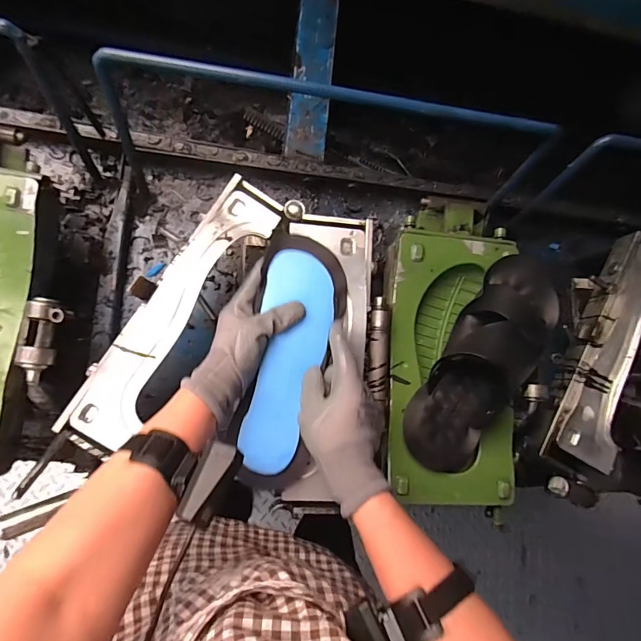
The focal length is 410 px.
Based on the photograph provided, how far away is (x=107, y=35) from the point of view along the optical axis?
1.370 m

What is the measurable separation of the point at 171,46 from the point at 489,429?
5.216 feet

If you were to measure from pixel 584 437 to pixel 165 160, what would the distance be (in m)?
0.760

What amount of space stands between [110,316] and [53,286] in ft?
0.321

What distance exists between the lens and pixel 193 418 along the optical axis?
0.384 metres

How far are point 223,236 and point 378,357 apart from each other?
244 millimetres

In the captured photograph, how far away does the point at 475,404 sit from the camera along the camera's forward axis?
0.525 metres

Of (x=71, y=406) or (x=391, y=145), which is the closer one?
(x=71, y=406)

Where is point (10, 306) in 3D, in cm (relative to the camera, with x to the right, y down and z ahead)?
(-35.5, -1.6, 46.4)

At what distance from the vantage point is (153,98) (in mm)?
1330

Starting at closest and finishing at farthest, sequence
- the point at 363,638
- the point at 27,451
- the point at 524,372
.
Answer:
the point at 363,638, the point at 524,372, the point at 27,451

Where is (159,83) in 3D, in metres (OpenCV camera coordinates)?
(-0.530, -0.784, 1.339)

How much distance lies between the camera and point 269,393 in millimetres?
469

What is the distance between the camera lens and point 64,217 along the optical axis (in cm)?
62.1

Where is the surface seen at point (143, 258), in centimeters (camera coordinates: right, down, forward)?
(-28.1, -9.9, 64.3)

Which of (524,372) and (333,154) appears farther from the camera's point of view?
(333,154)

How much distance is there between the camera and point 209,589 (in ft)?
1.314

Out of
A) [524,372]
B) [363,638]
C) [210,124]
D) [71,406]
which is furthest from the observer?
[210,124]

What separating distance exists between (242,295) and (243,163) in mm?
304

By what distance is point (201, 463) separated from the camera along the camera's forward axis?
14.11 inches

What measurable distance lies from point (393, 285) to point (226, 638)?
40.7 cm

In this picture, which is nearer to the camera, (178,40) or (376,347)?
(376,347)

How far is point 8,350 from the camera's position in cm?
45.4
